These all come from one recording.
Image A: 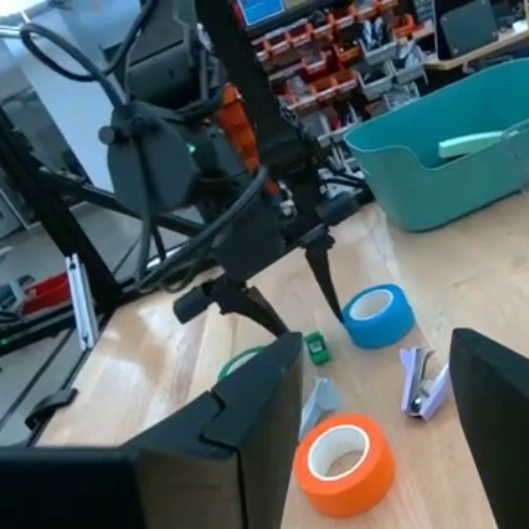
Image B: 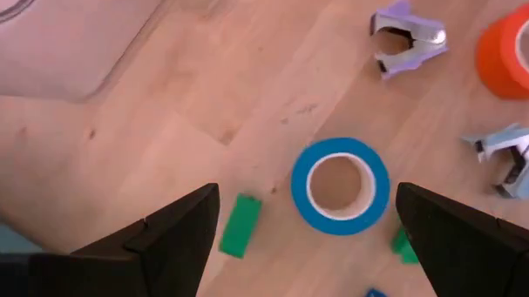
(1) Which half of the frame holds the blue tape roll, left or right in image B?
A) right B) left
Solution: A
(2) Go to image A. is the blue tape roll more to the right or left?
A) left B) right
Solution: B
